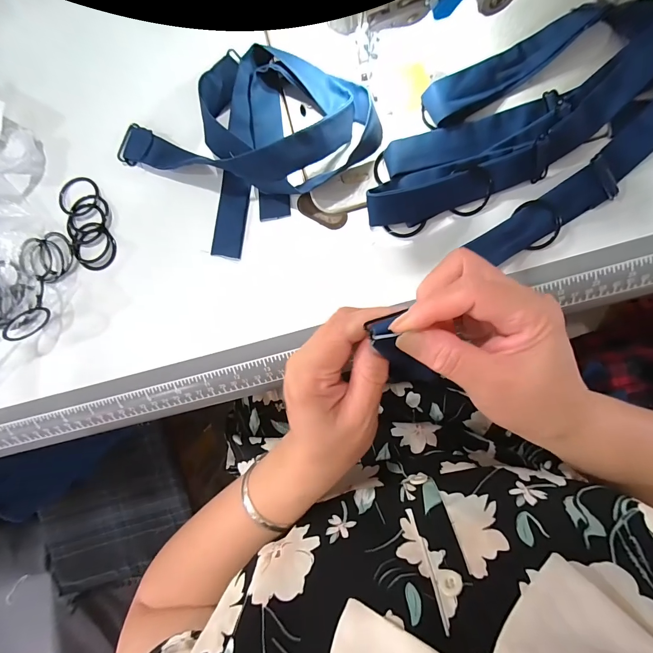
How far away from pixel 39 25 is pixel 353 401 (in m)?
0.441

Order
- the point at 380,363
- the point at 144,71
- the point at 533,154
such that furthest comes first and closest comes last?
the point at 144,71 > the point at 533,154 > the point at 380,363

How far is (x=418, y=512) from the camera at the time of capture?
0.226 metres

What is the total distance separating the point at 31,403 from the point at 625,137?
1.620ft

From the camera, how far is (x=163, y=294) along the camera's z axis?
10.83 inches

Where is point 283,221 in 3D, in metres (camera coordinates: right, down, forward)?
(-0.034, -0.082, 0.270)

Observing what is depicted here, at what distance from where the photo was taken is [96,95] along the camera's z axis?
0.306 m

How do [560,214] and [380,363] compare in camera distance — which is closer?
[380,363]

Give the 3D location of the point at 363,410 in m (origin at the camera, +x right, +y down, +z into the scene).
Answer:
(0.021, 0.048, 0.195)

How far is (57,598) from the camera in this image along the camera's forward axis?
58.3 centimetres

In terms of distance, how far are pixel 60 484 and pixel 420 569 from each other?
1.972ft

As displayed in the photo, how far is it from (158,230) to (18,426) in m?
0.205

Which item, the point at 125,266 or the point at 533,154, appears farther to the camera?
the point at 125,266

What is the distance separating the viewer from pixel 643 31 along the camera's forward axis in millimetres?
232

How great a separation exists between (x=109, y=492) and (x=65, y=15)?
65.2 centimetres

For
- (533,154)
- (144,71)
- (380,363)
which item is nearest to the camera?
(380,363)

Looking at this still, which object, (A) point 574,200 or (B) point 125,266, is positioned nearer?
(A) point 574,200

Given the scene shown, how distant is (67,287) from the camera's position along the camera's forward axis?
0.946ft

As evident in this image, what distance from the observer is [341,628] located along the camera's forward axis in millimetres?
172

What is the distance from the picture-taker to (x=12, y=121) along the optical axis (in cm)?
29.4

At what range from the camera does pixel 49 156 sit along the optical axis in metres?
0.294

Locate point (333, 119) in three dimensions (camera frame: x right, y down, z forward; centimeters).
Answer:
(0.5, -14.5, 24.1)
